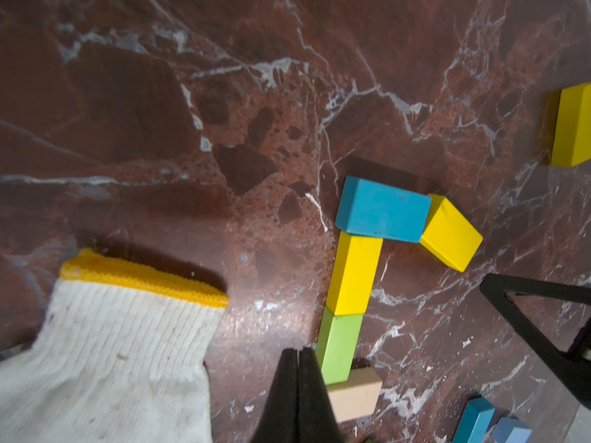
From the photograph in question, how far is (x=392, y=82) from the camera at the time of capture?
0.146 meters

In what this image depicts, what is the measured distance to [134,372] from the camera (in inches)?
4.90

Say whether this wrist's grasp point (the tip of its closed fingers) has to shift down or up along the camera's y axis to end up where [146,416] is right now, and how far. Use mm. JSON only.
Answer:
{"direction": "down", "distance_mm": 47}

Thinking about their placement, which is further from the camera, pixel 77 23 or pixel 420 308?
pixel 420 308

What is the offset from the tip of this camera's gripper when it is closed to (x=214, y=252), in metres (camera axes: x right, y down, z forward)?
(-0.044, -0.035, 0.037)

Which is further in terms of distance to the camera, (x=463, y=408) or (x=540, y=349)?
(x=463, y=408)

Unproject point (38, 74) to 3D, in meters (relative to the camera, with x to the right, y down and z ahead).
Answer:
(-0.095, -0.051, 0.092)

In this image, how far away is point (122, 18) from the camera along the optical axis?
0.097m

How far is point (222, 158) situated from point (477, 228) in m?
0.211

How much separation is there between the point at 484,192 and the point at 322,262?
15.1 centimetres

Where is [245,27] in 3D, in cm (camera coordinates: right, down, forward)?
(-2.2, -8.2, 11.2)

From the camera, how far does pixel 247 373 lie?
0.522 feet

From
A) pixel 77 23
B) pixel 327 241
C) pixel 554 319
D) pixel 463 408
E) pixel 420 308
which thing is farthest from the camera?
pixel 554 319

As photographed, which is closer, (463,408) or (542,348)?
(542,348)

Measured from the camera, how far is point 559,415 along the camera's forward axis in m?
0.412

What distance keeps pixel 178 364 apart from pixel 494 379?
354mm

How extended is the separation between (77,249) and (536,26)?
0.312m

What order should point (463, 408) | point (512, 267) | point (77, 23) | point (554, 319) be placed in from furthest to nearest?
point (554, 319)
point (463, 408)
point (512, 267)
point (77, 23)

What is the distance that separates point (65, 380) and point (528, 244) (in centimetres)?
36.3

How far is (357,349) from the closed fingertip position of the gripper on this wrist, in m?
0.114

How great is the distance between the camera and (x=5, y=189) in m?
0.097

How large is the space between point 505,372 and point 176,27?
436 millimetres

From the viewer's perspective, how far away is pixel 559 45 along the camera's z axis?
19.0 cm

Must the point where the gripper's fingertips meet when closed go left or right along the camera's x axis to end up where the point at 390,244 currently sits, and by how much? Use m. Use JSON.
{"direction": "right", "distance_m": 0.067}

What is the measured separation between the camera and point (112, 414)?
0.126 meters

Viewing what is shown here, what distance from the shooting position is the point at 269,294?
151mm

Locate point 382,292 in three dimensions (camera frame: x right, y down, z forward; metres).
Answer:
(0.066, 0.050, 0.186)
